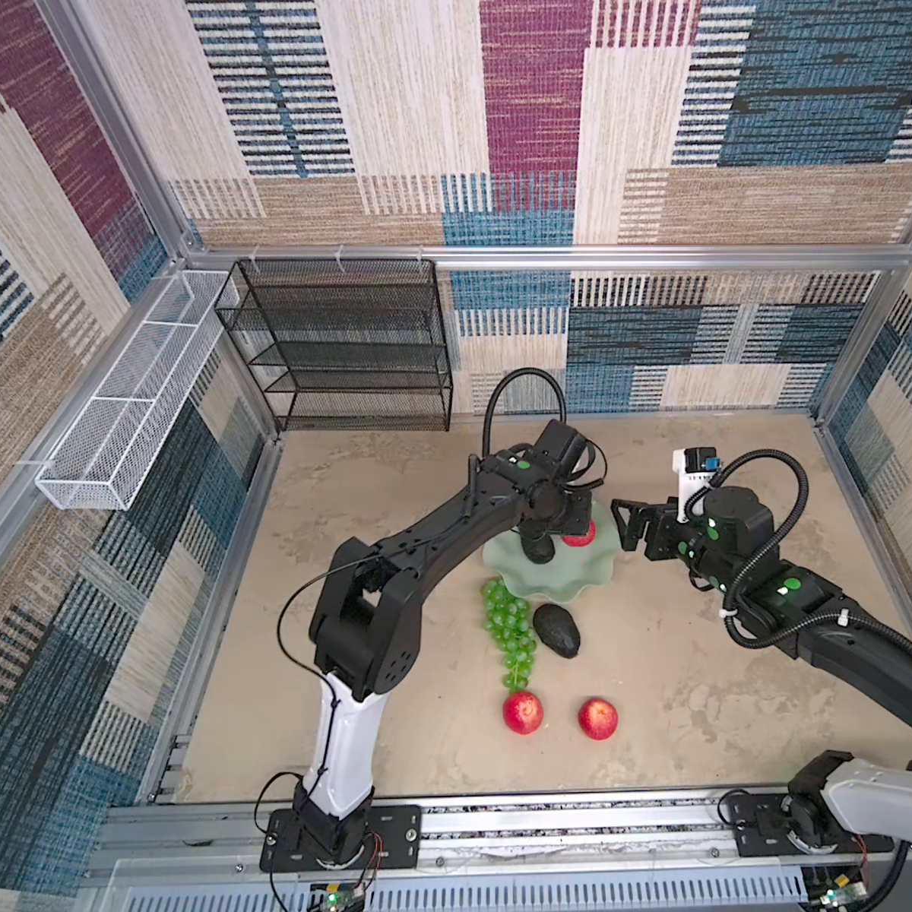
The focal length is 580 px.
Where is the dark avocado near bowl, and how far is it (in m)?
(555, 625), 0.885 m
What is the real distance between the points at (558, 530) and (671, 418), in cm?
53.2
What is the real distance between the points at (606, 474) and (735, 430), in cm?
56.3
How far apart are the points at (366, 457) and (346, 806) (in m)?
0.689
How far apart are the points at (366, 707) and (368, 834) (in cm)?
31.1
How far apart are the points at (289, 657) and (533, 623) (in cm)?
45.0
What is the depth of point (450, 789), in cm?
78.7
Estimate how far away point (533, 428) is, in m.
1.214
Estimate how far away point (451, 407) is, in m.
1.155
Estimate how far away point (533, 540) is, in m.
1.005
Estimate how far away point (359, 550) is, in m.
0.541
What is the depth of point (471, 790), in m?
0.788
